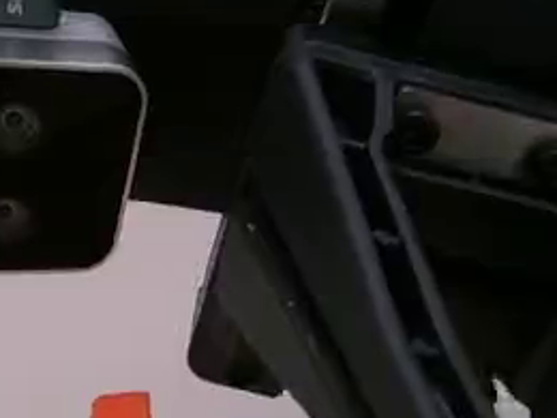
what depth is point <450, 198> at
12.4 cm
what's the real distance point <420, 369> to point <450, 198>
3.6 cm
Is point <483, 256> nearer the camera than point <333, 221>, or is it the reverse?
point <333, 221>
